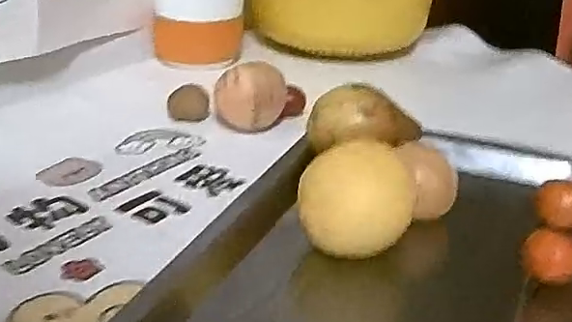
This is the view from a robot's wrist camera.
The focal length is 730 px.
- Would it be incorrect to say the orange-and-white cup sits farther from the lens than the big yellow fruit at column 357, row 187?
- no
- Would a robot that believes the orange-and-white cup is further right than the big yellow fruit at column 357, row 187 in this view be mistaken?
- yes
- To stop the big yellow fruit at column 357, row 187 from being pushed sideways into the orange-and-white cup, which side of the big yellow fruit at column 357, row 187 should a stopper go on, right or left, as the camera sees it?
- left
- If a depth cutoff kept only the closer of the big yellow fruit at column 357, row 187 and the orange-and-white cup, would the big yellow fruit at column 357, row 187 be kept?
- yes
